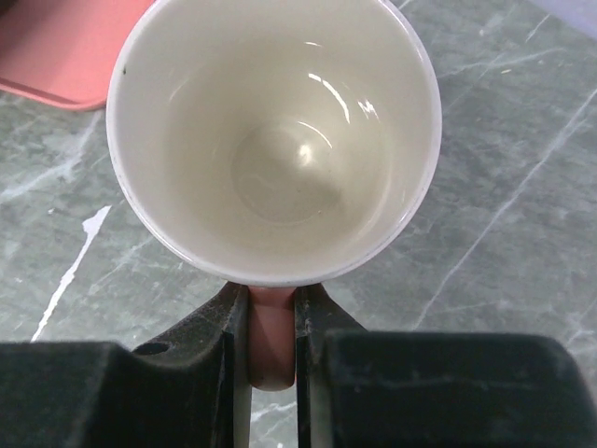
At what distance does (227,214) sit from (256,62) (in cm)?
5.2

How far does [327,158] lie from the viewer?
0.155 meters

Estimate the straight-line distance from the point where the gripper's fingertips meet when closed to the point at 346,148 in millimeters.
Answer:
52

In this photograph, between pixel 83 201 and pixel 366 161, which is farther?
pixel 83 201

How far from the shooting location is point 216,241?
0.116 m

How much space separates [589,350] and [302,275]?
281mm

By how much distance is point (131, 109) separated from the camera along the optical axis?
10.2 centimetres

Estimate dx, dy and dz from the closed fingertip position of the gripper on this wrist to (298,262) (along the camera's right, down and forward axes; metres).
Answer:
(0.007, -0.007, -0.039)

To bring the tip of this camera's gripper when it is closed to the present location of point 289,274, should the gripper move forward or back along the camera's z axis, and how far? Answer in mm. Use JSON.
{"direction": "back", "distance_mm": 45}

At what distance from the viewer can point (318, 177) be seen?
0.156 metres

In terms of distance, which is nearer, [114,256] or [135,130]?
[135,130]

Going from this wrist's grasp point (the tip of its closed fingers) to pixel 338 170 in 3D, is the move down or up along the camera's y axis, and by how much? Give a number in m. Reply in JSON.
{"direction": "up", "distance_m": 0.038}

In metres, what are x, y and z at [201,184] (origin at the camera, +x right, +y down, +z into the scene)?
(-0.033, -0.013, 0.136)

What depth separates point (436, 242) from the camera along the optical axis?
0.273 meters

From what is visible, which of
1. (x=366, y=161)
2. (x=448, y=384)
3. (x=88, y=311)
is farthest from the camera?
(x=88, y=311)

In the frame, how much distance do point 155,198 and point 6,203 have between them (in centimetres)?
19.3

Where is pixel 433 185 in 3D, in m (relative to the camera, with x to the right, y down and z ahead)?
(0.092, -0.026, 0.276)

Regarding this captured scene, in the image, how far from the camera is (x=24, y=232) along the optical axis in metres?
0.239

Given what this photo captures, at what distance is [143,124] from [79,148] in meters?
0.169

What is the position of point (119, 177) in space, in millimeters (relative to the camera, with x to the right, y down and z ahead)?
(-43, -11, 97)

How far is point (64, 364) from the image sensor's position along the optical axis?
1.26 inches

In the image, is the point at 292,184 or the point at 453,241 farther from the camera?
the point at 453,241

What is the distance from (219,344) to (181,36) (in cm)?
8.1

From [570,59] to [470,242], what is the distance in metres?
0.160

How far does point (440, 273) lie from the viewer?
27.2 centimetres

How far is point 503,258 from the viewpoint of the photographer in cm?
27.9

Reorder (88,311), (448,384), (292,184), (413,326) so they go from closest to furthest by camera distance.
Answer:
(448,384) < (292,184) < (88,311) < (413,326)
